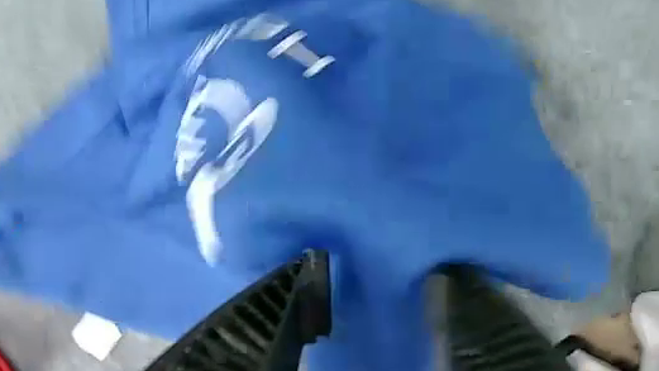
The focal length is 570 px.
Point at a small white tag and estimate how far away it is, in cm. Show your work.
Pixel: (96, 336)
Endpoints: (78, 322), (113, 347)
Span in the image = sqrt((113 - 78)^2 + (347 - 322)^2) = 43 px
Real span: about 2.1 cm
Distance from the camera = focal length * real span / span in the image = 570 * 2.1 / 43 = 27.8 cm
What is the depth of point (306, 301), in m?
0.120
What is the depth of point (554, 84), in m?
0.277
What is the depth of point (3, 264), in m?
0.265
